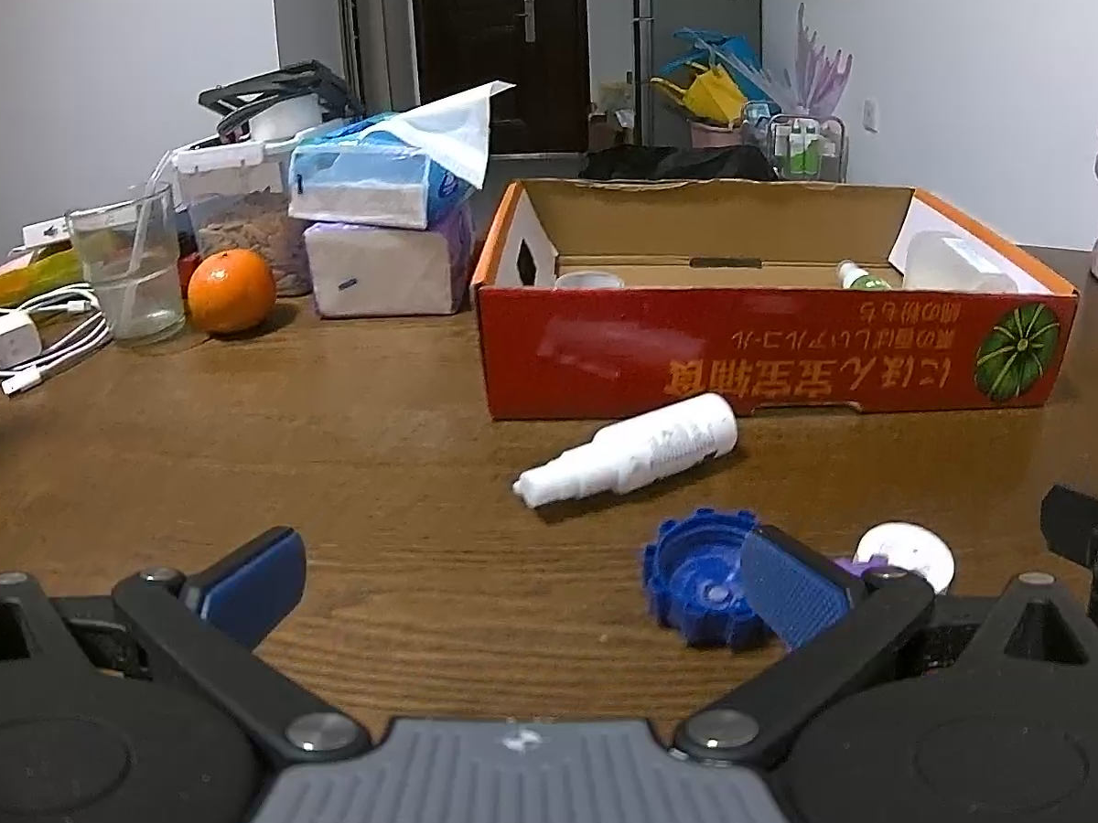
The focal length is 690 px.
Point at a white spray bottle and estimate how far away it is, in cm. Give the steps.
Pixel: (634, 454)
Edges: (612, 423), (638, 490)
Apparent size = √((638 − 612)² + (490 − 423)²) = 72 px
True size ≈ 3.0 cm
Depth = focal length × true size ÷ apparent size = 690 × 3.0 ÷ 72 = 28.8 cm
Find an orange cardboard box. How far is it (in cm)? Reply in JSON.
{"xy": [767, 358], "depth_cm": 31.5}
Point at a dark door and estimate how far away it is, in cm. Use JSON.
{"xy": [497, 11], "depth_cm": 422.1}
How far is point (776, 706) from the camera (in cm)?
6.3
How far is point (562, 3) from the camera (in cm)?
417.0
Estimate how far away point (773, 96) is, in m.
2.141
